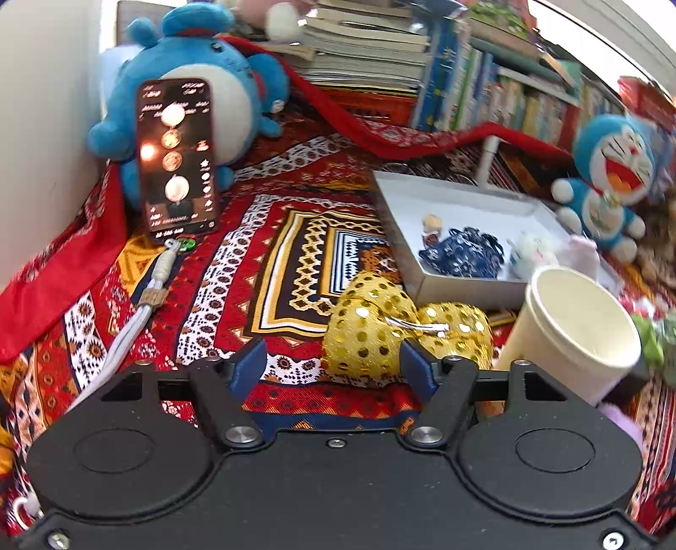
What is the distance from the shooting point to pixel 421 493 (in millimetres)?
43

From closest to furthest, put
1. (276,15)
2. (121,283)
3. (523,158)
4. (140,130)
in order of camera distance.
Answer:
(121,283) < (140,130) < (276,15) < (523,158)

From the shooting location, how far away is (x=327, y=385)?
0.183 meters

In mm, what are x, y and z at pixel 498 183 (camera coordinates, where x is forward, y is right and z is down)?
(526, 308, -156)

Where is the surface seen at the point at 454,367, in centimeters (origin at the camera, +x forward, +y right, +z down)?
(9.6, 3.9, 3.4)

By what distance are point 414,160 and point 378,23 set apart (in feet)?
0.773

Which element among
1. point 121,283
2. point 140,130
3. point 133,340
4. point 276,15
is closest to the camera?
point 133,340

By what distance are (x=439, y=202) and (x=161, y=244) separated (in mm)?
361

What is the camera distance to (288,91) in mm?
389

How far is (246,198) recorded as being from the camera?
377 millimetres

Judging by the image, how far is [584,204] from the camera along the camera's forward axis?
403 mm

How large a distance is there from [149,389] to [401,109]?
487mm

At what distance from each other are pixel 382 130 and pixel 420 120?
0.086m

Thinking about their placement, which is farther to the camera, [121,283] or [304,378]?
[121,283]

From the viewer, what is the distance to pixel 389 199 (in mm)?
409

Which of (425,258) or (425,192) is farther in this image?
(425,192)

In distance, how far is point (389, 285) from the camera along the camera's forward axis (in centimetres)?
20.9

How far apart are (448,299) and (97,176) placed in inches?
15.22

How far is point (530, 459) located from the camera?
45 millimetres

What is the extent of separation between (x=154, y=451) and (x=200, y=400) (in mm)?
26

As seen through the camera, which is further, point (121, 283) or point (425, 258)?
point (425, 258)

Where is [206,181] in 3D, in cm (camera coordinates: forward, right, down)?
(29.3, -13.0, -8.6)

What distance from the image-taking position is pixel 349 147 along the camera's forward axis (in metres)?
0.472
